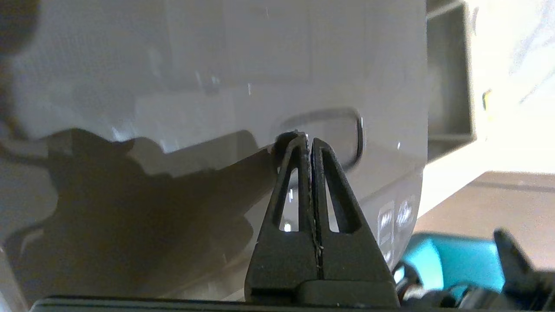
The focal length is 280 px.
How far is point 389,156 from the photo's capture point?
20.6 centimetres

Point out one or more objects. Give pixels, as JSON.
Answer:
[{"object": "rectangular release button", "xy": [334, 130]}]

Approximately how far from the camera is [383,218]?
20.4 centimetres

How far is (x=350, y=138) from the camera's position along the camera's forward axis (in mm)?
177

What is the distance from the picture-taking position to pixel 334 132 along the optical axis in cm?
16.7
